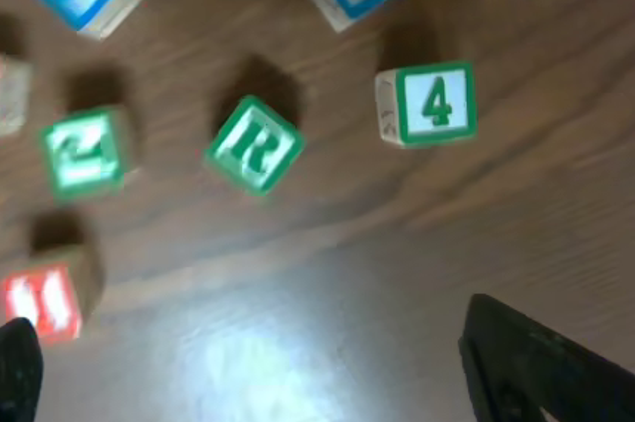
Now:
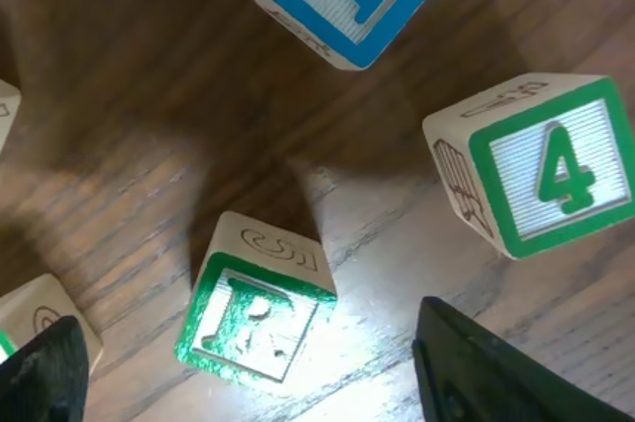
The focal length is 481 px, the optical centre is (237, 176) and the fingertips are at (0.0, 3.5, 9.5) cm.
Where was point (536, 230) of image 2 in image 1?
[417, 132]
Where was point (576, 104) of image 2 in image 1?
[452, 69]
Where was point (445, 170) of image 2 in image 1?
[381, 102]
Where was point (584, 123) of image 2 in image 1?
[453, 80]
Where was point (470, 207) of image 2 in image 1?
[388, 120]
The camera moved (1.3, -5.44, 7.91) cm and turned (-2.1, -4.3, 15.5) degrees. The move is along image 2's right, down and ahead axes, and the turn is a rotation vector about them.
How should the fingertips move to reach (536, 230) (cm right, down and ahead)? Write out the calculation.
Match in image 1: (417, 132)
Lens distortion: small
With the camera's turn undone = (417, 132) rotated by (2.1, 4.3, -15.5) degrees = (439, 59)
Disparity in y = 59 - 230 = -171 px
Pixels from centre = 59 - 176 = -117 px
Depth = (focal length × move down - pixels from centre × move ahead) / disparity = (481 × (-5.44) - (-117) × 7.91) / (-171) = (-2616.64 - (-925.47)) / (-171) = -1691.17 / (-171) = 9.9 cm
Right of the camera = (x - centre x) × depth / focal length = (536 - 237) × 9.9 / 481 = 6.2 cm
Down from the camera = (y - centre y) × depth / focal length = (230 - 176) × 9.9 / 481 = 1.1 cm
From the fingertips = (right, down, depth) - fingertips = (6.2, 1.1, 9.9) - (0.0, 3.5, 9.5) = (6.2, -2.4, 0.4) cm
Would closing now pinch that exact spot? no
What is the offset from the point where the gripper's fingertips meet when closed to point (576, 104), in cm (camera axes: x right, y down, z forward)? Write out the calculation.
Match in image 1: (452, 69)
Lens distortion: small
With the camera's turn undone = (452, 69) rotated by (2.1, 4.3, -15.5) degrees = (458, -15)
Disparity in y = -15 - 104 = -119 px
Pixels from centre = -15 - 176 = -191 px
Depth = (focal length × move down - pixels from centre × move ahead) / disparity = (481 × (-5.44) - (-191) × 7.91) / (-119) = (-2616.64 - (-1510.81)) / (-119) = -1105.83 / (-119) = 9.3 cm
Right of the camera = (x - centre x) × depth / focal length = (576 - 237) × 9.3 / 481 = 6.6 cm
Down from the camera = (y - centre y) × depth / focal length = (104 - 176) × 9.3 / 481 = -1.4 cm
From the fingertips = (right, down, depth) - fingertips = (6.6, -1.4, 9.3) - (0.0, 3.5, 9.5) = (6.6, -4.9, -0.2) cm
Would closing now pinch that exact spot? no
